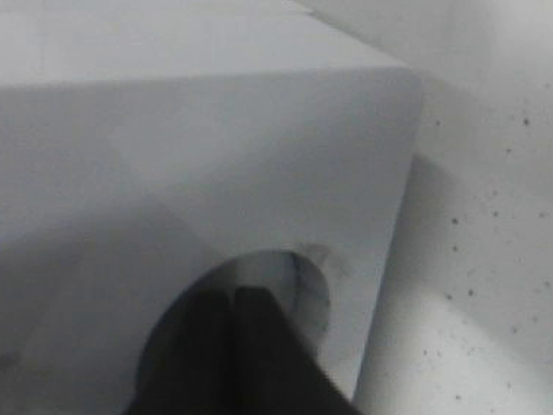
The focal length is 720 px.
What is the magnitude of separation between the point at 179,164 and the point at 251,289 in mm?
27

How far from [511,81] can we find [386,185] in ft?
0.096

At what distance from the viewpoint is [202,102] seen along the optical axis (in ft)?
0.301

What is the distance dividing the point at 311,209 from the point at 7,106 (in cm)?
4.9

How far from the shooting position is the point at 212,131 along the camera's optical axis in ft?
0.308

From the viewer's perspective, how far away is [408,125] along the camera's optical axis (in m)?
0.114

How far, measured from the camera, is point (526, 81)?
0.123 m

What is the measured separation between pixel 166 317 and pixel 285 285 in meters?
0.023

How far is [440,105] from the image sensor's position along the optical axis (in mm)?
139

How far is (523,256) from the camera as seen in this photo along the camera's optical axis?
0.127 metres

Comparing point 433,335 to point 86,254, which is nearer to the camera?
point 86,254

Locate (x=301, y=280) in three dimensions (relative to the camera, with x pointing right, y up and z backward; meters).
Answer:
(0.004, -0.012, -0.119)

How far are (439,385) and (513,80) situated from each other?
0.060 meters

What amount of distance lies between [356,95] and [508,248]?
4.3 cm

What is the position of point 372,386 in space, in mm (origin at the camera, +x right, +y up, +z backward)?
(20, -38, -162)

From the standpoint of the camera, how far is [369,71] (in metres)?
0.107

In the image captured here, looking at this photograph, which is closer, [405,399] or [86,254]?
[86,254]

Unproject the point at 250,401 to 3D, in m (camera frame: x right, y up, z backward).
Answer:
(-0.003, -0.023, -0.089)

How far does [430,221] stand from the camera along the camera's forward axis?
144 millimetres

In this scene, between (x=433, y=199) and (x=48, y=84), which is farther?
(x=433, y=199)

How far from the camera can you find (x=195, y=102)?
9.1cm
